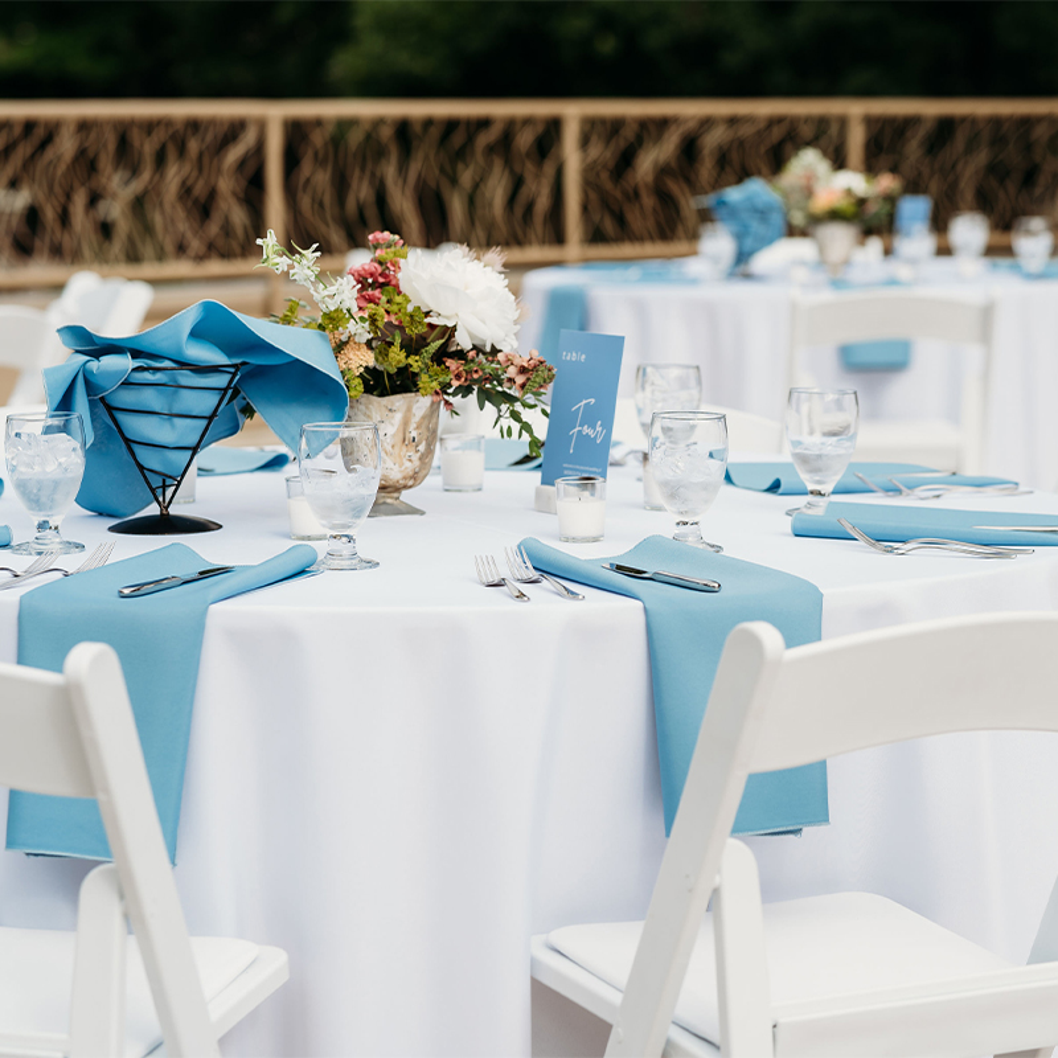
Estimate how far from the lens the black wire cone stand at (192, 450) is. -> The camera sees the black wire cone stand at (192, 450) at a depth of 266.3 cm.
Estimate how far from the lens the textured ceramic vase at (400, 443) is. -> The camera sees the textured ceramic vase at (400, 443) at a depth of 275.9 cm.
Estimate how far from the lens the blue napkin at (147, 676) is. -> The camera sees the blue napkin at (147, 676) at a depth of 227.6 cm.
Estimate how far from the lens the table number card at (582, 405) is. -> The camera sees the table number card at (582, 405) at a depth of 284.5 cm.
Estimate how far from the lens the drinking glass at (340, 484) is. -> The camera sees the drinking glass at (340, 484) at a depth of 243.3 cm.
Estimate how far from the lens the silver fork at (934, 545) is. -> The camera sees the silver fork at (934, 545) at a depth of 257.8 cm.
